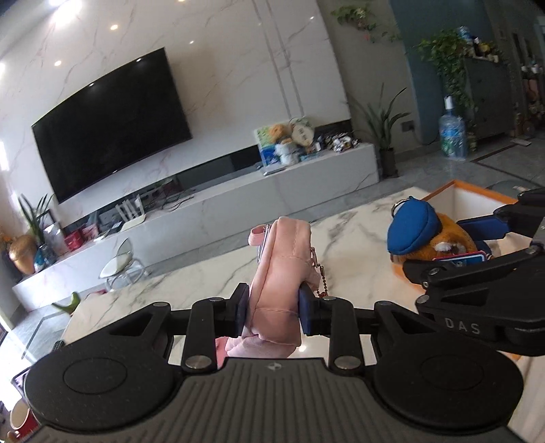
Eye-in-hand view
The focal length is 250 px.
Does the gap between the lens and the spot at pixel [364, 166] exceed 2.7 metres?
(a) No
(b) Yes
a
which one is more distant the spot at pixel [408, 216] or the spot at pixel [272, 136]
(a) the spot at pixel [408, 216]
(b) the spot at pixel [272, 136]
b
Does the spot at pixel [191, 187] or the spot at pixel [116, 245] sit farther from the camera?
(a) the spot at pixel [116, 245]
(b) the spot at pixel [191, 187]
b
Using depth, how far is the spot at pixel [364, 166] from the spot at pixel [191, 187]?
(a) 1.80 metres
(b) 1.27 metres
b
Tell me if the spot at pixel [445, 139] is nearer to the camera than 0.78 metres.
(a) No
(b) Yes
a
